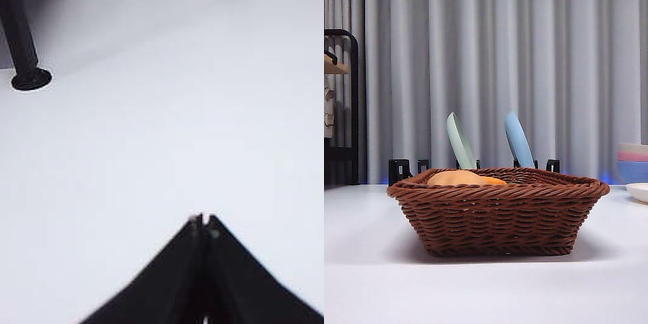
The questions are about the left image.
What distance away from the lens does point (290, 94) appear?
1.228 feet

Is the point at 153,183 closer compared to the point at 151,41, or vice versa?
the point at 153,183

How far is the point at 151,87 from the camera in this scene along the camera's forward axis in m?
0.401

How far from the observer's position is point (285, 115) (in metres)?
0.355

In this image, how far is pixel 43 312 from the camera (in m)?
0.255

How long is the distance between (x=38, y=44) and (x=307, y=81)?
230 mm

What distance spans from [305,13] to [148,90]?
0.572 ft

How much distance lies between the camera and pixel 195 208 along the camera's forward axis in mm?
295

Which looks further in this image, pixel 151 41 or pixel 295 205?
pixel 151 41

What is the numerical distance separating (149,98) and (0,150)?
0.103 m

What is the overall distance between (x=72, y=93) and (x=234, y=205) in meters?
0.167

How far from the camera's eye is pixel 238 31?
0.462 meters

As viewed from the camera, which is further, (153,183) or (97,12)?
(97,12)

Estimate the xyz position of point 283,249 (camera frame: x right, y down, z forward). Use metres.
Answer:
(0.058, 0.042, 0.266)

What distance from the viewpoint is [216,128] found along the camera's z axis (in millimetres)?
350

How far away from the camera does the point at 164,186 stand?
31.2 centimetres

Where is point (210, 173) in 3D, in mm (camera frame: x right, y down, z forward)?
(27, 6, 316)

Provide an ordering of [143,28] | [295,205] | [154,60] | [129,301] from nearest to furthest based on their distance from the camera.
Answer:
[129,301] → [295,205] → [154,60] → [143,28]

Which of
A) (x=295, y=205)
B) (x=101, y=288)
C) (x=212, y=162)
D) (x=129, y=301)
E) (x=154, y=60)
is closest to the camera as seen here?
(x=129, y=301)

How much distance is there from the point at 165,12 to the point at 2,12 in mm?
171

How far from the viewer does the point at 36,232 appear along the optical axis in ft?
0.965

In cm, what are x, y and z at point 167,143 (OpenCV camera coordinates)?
(0.4, -1.1, 34.3)

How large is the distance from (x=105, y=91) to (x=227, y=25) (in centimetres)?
13.8
